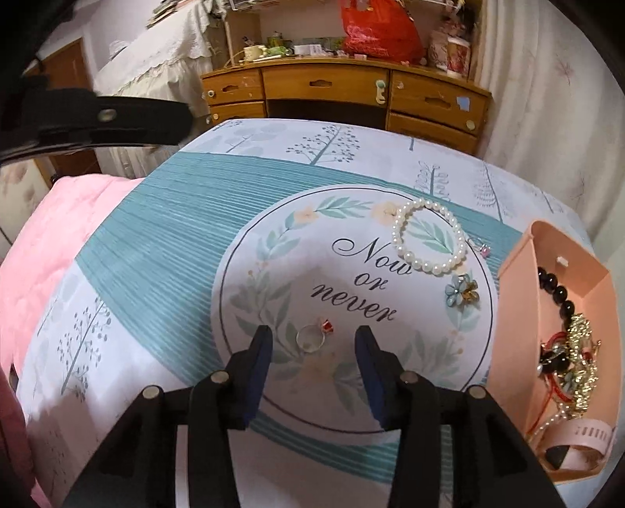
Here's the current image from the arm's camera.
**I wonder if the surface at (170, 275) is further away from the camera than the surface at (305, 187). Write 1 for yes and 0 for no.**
0

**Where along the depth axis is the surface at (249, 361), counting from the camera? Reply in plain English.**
Maybe 8.1 cm.

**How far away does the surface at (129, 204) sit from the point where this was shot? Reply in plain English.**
I'd say 24.1 cm.

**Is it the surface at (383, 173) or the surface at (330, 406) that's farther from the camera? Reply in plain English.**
The surface at (383, 173) is deeper.

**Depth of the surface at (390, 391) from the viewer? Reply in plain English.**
Approximately 7.1 cm.

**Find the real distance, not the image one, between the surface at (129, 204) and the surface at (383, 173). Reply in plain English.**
Approximately 32.0 cm.

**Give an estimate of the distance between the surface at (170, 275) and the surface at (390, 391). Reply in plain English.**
Looks like 17.5 cm.

